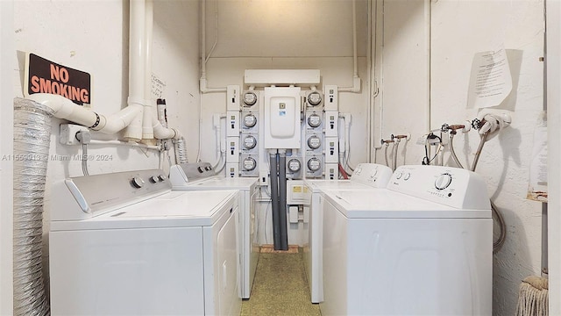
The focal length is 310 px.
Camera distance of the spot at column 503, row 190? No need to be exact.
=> About 1.5 meters.
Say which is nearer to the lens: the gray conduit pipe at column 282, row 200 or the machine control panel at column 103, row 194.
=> The machine control panel.
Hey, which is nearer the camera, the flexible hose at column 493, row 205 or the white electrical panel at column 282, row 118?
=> The flexible hose.
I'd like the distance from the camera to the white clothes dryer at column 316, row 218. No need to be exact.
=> About 2.2 meters.
